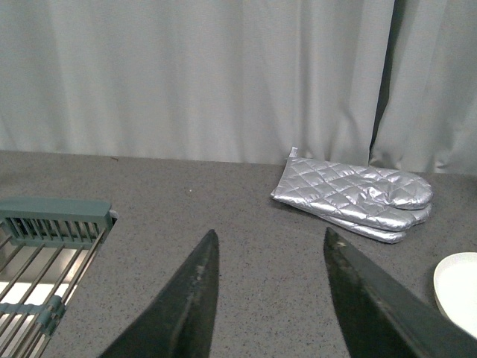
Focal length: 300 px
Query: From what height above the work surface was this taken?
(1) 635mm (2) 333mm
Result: (2) 333mm
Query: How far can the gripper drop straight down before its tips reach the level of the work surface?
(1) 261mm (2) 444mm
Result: (1) 261mm
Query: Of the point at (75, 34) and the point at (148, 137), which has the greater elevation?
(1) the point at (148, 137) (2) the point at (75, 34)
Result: (2) the point at (75, 34)
